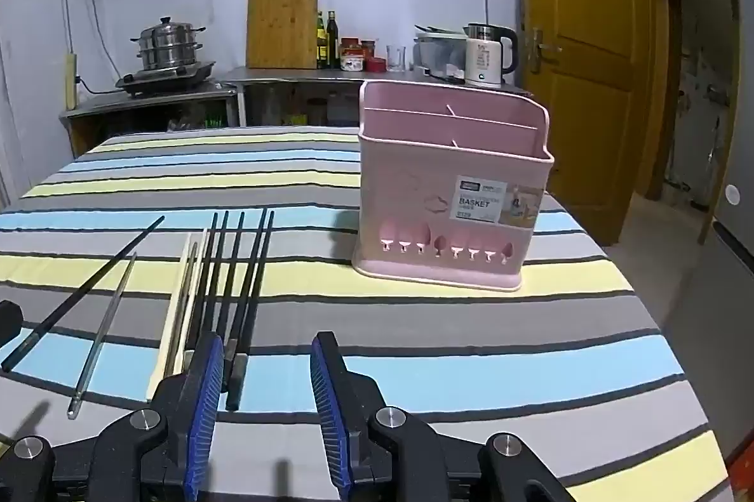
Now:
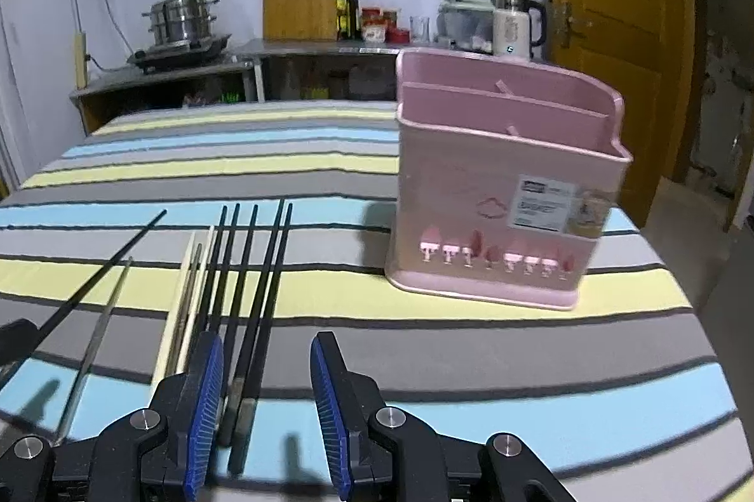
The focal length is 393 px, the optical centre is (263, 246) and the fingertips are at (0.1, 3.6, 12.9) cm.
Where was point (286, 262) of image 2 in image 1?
[269, 256]
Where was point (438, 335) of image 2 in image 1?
[397, 308]
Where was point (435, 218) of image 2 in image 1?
[390, 215]
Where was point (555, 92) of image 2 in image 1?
[498, 111]
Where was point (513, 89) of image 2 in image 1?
[460, 109]
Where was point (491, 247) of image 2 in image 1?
[439, 237]
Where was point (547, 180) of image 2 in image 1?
[482, 180]
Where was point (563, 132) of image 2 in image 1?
[500, 143]
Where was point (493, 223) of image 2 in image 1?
[438, 216]
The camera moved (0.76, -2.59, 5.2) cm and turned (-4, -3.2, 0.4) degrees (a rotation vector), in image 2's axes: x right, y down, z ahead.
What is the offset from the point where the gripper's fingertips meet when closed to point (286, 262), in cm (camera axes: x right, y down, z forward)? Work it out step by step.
Match in image 1: (269, 256)
Lens distortion: small
Without the rotation = (269, 256) rotated by (4, 3.2, -0.4) degrees = (291, 228)
Parallax in y = 228 − 262 = -34 px
Pixels from centre = 228 − 246 = -18 px
Depth = (focal length × move down − pixels from centre × move ahead) ÷ parallax = (393 × (-2.59) − (-18) × 5.2) ÷ (-34) = (-1017.87 − (-93.6)) ÷ (-34) = -924.27 ÷ (-34) = 27.2 cm
Right of the camera = (x − centre x) × depth ÷ focal length = (286 − 263) × 27.2 ÷ 393 = 1.6 cm
Down from the camera = (y − centre y) × depth ÷ focal length = (262 − 246) × 27.2 ÷ 393 = 1.1 cm
From the fingertips = (right, down, depth) − fingertips = (1.6, 1.1, 27.2) − (0.1, 3.6, 12.9) = (1.5, -2.5, 14.3) cm
Between the fingers? no
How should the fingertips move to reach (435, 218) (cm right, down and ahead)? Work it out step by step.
Match in image 1: (390, 215)
Lens distortion: small
Without the rotation = (390, 215) rotated by (4, 3.2, -0.4) degrees = (416, 185)
Parallax in y = 185 − 218 = -33 px
Pixels from centre = 185 − 246 = -61 px
Depth = (focal length × move down − pixels from centre × move ahead) ÷ parallax = (393 × (-2.59) − (-61) × 5.2) ÷ (-33) = (-1017.87 − (-317.2)) ÷ (-33) = -700.67 ÷ (-33) = 21.2 cm
Right of the camera ≈ 10.0 cm
Down from the camera ≈ -1.6 cm
From the fingertips = (right, down, depth) − fingertips = (10.0, -1.6, 21.2) − (0.1, 3.6, 12.9) = (9.9, -5.2, 8.3) cm
Between the fingers? no
